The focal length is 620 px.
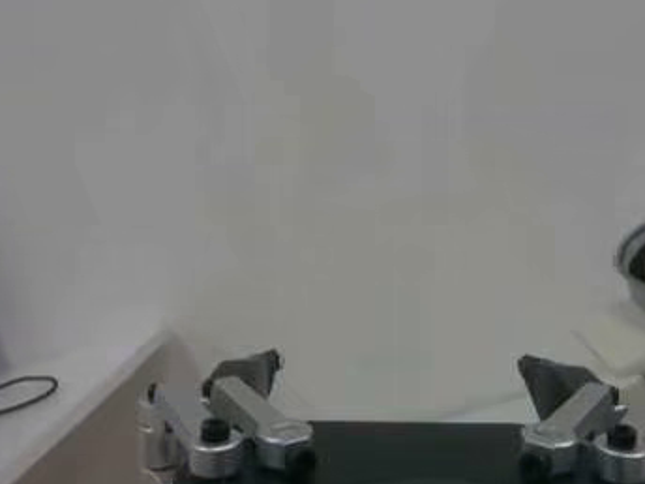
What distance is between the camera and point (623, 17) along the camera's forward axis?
634mm

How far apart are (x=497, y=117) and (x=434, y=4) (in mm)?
146

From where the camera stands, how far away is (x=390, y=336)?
29.44 inches

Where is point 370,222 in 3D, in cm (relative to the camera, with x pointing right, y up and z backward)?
(5.8, 2.4, -72.9)

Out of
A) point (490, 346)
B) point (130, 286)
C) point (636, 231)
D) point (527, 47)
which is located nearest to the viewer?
point (636, 231)

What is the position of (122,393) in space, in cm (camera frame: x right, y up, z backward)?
(-25.1, -19.1, -81.8)

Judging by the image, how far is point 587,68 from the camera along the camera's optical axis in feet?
2.14

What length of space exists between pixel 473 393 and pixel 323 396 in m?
0.18

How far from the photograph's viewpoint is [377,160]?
28.15 inches

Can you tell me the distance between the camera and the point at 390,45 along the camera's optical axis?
691 mm

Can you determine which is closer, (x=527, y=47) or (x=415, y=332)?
(x=527, y=47)

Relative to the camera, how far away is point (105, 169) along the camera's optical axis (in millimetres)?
776

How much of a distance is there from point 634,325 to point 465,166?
1.213 feet

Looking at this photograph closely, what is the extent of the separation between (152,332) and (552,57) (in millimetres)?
573

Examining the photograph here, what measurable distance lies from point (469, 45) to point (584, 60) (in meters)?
0.13

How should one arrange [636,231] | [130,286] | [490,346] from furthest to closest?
[130,286] → [490,346] → [636,231]

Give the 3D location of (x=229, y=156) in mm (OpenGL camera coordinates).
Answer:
(-109, 102, -746)

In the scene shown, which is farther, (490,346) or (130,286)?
(130,286)

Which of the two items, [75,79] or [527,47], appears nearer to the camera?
[527,47]

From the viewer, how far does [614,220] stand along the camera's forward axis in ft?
2.22

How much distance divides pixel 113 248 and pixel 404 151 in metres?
0.38

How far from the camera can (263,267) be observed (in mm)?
761

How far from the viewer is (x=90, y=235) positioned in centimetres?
79.3
